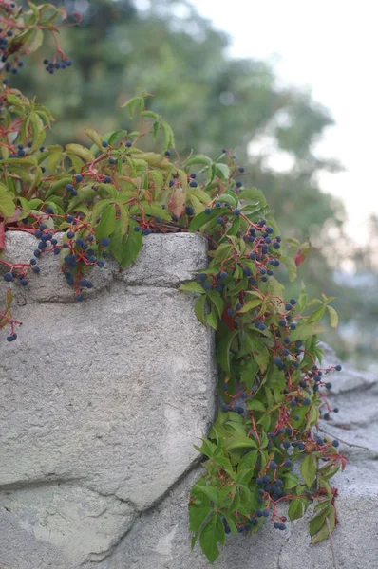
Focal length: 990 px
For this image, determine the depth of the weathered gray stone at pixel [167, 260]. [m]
0.986
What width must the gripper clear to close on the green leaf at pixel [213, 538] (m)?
0.023
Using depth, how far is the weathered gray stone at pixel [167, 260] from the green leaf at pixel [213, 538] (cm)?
27.4
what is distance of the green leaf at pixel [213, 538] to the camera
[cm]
95.6
